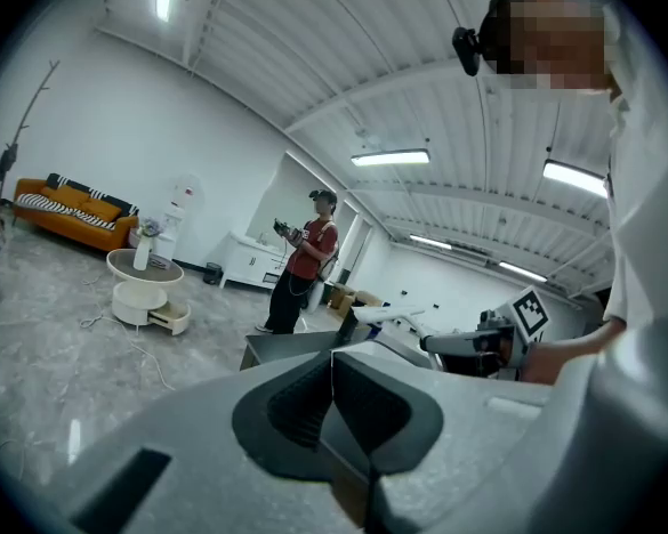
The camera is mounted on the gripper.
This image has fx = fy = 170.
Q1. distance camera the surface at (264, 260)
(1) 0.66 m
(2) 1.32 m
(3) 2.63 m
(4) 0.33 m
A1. 3

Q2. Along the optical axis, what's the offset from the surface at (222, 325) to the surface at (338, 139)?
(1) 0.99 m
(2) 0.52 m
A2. 1

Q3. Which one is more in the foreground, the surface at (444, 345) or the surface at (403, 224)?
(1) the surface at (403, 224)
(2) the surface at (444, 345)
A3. 2

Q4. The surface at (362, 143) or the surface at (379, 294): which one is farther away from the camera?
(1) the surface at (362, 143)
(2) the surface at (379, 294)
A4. 2

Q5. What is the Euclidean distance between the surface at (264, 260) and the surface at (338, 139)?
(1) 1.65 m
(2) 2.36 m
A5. 2

